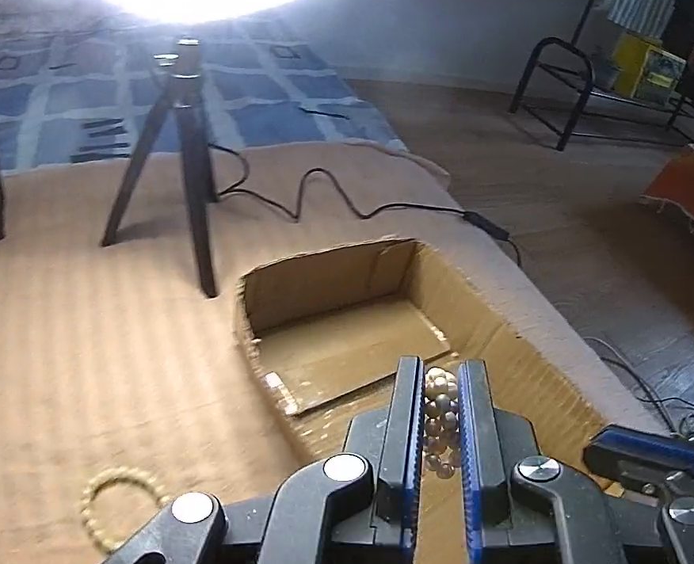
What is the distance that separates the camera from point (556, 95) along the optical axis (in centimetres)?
209.9

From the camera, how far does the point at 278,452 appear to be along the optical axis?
0.307 metres

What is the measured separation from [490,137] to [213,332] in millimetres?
1490

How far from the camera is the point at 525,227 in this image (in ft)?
3.990

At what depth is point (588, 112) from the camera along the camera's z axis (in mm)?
2148

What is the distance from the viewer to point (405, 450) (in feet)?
0.281

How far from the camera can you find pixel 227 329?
1.243 ft

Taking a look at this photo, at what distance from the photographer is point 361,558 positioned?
71mm

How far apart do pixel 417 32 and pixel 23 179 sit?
1.648 metres

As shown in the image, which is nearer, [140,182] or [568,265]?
[140,182]

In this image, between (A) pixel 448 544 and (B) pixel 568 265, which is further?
(B) pixel 568 265

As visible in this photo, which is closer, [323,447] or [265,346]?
[323,447]

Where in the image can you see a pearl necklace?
(439, 421)

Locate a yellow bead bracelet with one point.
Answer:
(120, 505)

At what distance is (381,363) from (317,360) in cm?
4.9

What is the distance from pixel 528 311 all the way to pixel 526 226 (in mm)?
823

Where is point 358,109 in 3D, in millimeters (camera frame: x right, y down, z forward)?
(13, -280, 765)

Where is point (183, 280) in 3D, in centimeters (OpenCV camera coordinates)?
(-14.2, 0.0, 40.7)

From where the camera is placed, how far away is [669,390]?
848mm
